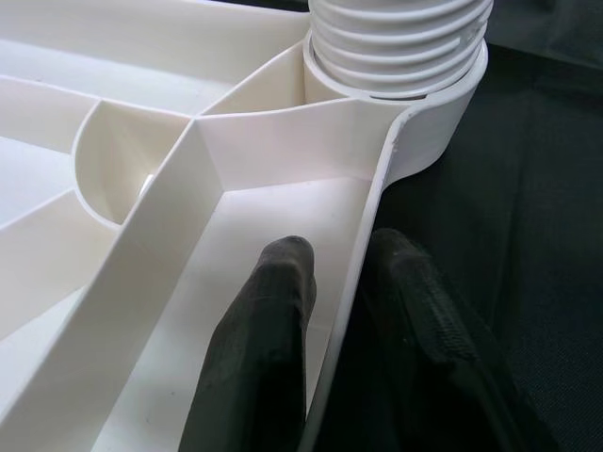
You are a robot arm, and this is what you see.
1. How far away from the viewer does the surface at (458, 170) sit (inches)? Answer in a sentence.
The surface at (458, 170) sits about 6.8in away.
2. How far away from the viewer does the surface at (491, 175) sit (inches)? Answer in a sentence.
The surface at (491, 175) sits about 6.7in away.
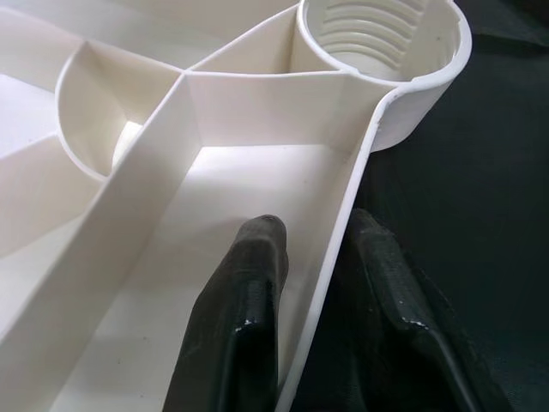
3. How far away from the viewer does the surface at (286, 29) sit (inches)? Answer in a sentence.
The surface at (286, 29) sits about 4.9in away.
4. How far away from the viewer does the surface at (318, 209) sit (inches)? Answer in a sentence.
The surface at (318, 209) sits about 4.5in away.
